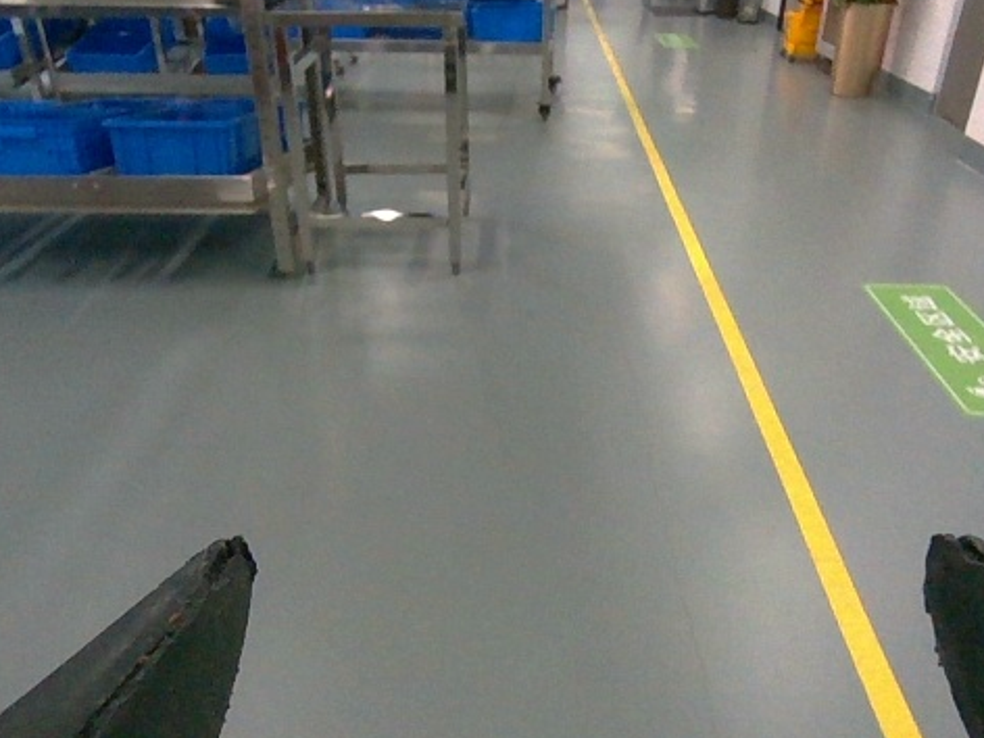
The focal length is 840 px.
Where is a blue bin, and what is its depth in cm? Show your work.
Location: (190, 136)
Edges: (111, 137), (257, 137)
Apparent size = 257 - 111 = 146 px
True size ~ 39.5 cm
Distance = focal length * true size / apparent size = 840 * 39.5 / 146 = 227.3 cm
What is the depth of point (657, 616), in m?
1.425
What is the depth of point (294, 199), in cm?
253.5
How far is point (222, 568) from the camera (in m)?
0.091
